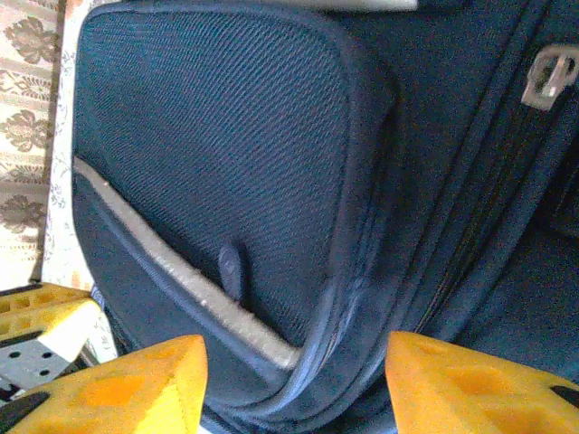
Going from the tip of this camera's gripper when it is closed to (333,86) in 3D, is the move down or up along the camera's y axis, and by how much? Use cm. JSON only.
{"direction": "up", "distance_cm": 7.0}

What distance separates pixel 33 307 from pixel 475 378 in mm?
265

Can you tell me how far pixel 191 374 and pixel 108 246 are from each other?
15.0cm

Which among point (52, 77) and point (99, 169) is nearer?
point (99, 169)

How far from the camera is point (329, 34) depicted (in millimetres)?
92

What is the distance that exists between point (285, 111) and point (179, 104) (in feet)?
0.193

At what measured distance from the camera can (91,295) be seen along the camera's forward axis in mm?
248

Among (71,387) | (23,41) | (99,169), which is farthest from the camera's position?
(23,41)

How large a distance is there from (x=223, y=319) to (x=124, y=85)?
0.427 feet

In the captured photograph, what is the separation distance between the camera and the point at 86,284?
1.509 feet

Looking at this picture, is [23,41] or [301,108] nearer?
[301,108]

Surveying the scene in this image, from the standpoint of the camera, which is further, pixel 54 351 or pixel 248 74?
pixel 54 351

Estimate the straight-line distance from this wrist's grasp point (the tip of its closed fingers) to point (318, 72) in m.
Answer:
0.075

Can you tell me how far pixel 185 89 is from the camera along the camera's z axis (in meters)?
0.137

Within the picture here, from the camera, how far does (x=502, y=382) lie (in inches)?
2.65

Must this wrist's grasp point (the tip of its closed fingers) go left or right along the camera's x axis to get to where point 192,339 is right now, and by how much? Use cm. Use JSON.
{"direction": "left", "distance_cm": 2.5}

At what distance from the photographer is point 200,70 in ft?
0.419

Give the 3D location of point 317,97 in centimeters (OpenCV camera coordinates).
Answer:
(0.7, -3.3, 9.7)

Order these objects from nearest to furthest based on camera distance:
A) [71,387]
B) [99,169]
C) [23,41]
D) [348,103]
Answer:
[71,387], [348,103], [99,169], [23,41]

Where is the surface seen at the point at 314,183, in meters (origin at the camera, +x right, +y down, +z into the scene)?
(0.006, -0.009, 0.103)

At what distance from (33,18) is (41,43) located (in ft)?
0.114

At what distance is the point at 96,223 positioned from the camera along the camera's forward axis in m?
0.215

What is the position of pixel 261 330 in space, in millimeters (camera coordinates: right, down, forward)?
(-11, 40, 123)

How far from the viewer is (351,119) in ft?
0.301

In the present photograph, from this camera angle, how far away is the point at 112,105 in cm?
18.9

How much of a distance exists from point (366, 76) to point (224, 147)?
0.185 ft

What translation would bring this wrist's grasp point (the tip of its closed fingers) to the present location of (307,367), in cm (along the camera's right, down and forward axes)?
(0.4, 1.2, 1.7)
